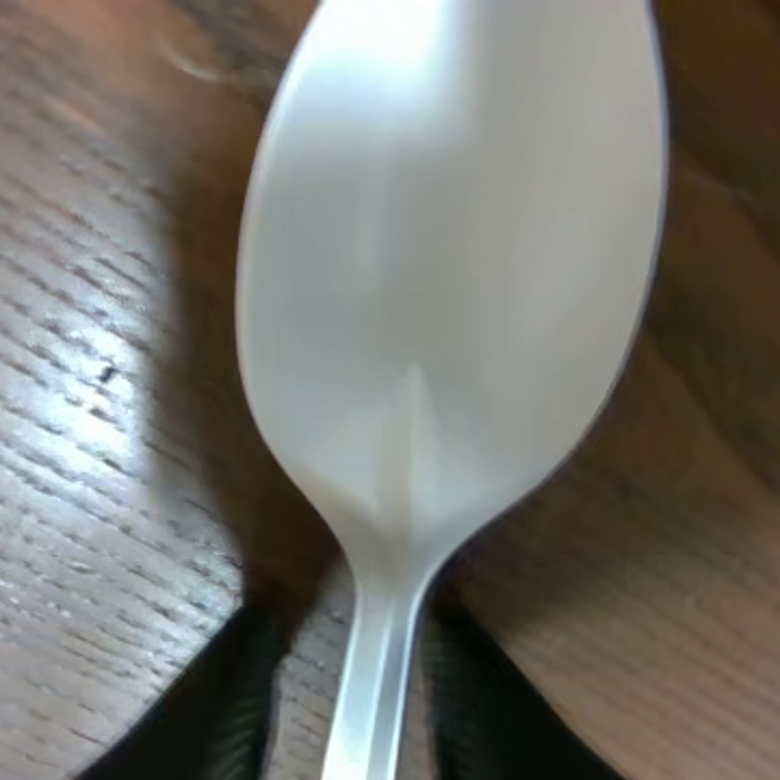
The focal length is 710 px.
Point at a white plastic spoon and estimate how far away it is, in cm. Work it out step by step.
Position in the image: (451, 224)
Edges: (248, 390), (609, 390)
Size in the image = 609 - 248 = 361 px
Physical size ≈ 3.8 cm
Depth = focal length · physical size / size in the image = 710 · 3.8 / 361 = 7.5 cm
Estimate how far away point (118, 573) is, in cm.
9.1
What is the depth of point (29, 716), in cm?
10.2
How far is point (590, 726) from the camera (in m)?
0.10
